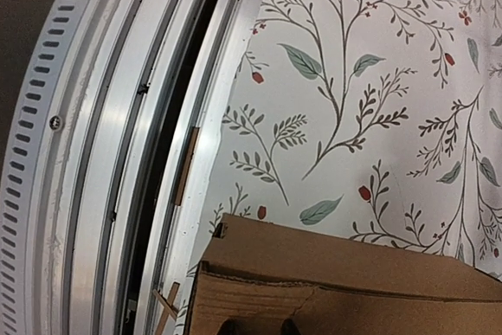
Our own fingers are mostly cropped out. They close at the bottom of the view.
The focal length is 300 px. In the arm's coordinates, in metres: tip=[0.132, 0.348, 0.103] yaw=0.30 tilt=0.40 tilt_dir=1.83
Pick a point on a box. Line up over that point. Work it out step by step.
Box: at (388, 318)
Going straight down, the gripper lands at: (257, 332)
Gap right in the picture ~ 0.049 m
Gap up in the picture ~ -0.001 m
Picture right, in the arm's axes = (cos(yaw), sin(yaw)) = (cos(0.30), sin(0.30)) = (0.955, 0.296)
Picture up, in the arm's axes = (-sin(yaw), cos(yaw)) = (-0.296, 0.955)
Move = gap right * picture right + gap up * picture up = 0.049 * (0.955, 0.296) + (-0.001) * (-0.296, 0.955) = (0.047, 0.014) m
New position = tip + move = (0.132, 0.348) + (0.047, 0.014) = (0.179, 0.362) m
Length of the move = sqrt(0.047**2 + 0.014**2) = 0.049 m
Lined up already (within 0.02 m)? 0.049 >= 0.02, so no
